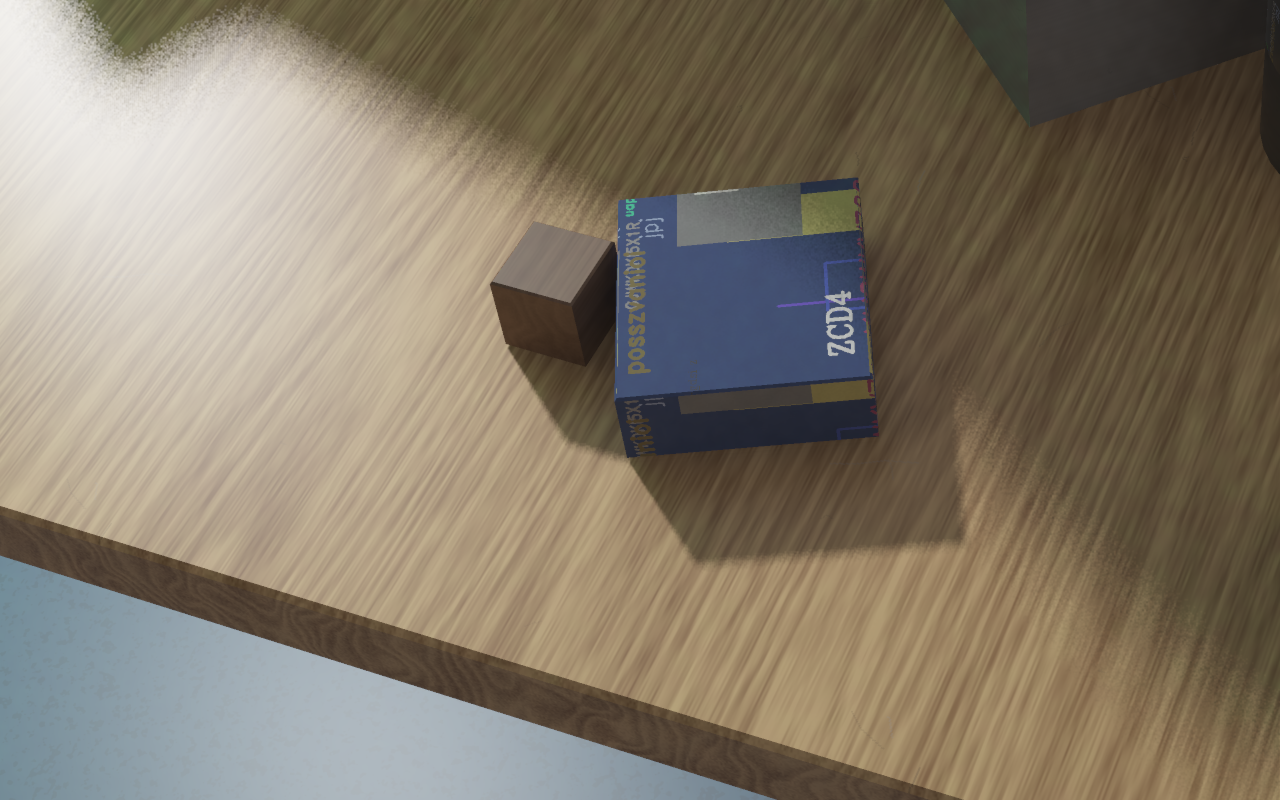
The distance from the camera to the box at x=743, y=319 is 752 millimeters.
The distance from the camera to point x=978, y=9 is 842 millimeters.
The distance from the camera to the block at x=549, y=290 is 769 millimeters.
The distance from the camera to point x=1087, y=214 is 800 millimeters.
The distance from the camera to point x=653, y=102 is 865 millimeters.
